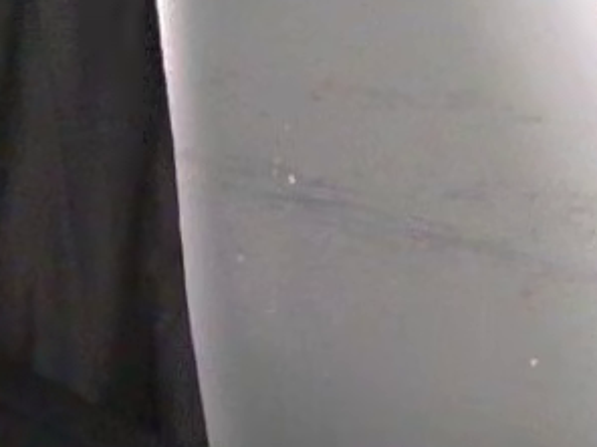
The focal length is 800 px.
> How far off is the spot at (x=543, y=226) from whoever took this picture (m)?
0.741
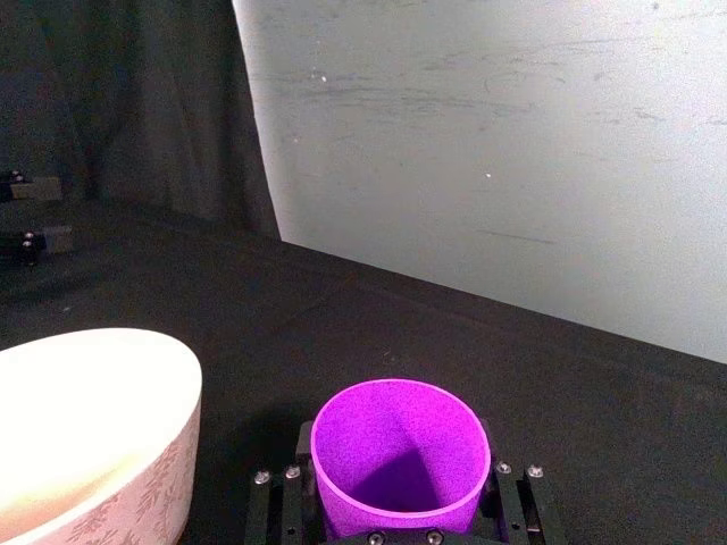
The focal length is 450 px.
> How far off is the spot at (x=169, y=435) from whoever took this picture (m)?
0.168
